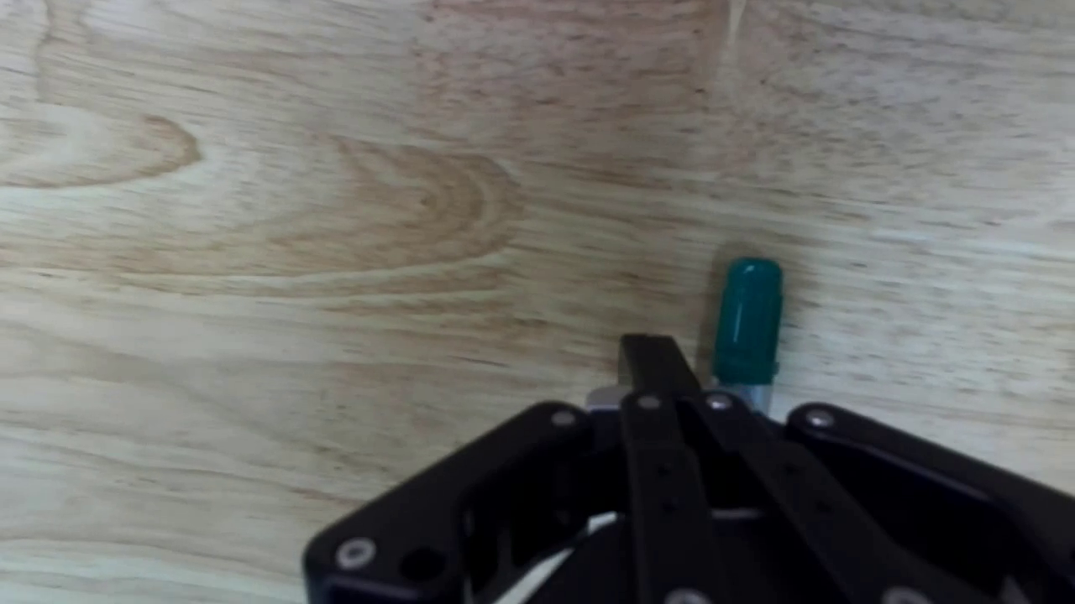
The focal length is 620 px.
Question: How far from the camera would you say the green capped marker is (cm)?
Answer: 16.8 centimeters

